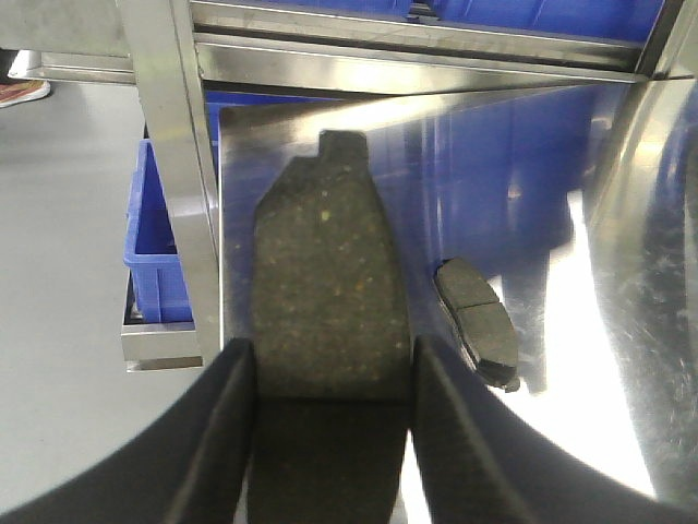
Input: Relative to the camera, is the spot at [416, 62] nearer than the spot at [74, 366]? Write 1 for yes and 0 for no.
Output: 1
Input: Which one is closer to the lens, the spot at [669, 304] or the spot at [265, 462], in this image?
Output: The spot at [265, 462], by the look of it.
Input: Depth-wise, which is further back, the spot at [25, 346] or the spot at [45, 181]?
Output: I think the spot at [45, 181].
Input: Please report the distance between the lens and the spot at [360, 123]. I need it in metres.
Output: About 0.580 m from the camera.
